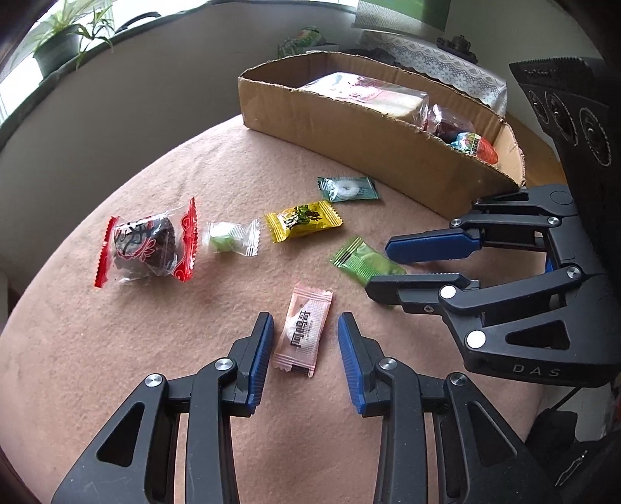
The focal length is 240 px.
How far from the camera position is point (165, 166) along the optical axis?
0.194 m

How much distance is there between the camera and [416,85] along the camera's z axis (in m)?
0.214

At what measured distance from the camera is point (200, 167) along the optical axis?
0.190m

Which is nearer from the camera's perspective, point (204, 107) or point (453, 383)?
point (453, 383)

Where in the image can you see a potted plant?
(62, 42)

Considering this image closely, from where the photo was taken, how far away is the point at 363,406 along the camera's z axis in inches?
2.62

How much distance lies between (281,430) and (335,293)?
0.268 feet

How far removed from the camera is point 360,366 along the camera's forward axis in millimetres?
77

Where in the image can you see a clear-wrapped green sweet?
(231, 238)

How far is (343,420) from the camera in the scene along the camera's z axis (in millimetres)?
98

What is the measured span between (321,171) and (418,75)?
0.643 feet

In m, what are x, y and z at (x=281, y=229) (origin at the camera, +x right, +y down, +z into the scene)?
(-0.015, -0.018, 0.147)

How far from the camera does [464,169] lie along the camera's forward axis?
119 mm

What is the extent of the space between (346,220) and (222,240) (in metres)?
0.083

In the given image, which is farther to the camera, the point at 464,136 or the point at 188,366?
the point at 464,136

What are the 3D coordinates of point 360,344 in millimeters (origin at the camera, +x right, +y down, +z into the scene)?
(22, 36, 92)

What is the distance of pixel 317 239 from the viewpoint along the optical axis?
154 millimetres

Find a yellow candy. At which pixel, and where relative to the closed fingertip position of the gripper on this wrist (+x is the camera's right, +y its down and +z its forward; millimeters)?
(302, 220), offset (-1, -58, 18)

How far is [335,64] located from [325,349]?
0.340 m

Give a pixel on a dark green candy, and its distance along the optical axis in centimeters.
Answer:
[347,189], 17.1 centimeters

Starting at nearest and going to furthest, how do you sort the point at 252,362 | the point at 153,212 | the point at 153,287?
the point at 252,362 → the point at 153,287 → the point at 153,212

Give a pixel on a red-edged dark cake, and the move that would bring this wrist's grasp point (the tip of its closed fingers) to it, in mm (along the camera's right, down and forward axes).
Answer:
(145, 245), offset (-94, -42, -13)

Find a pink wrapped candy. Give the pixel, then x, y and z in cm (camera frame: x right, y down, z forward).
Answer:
(304, 335), at (-0.1, 4.0, 11.9)
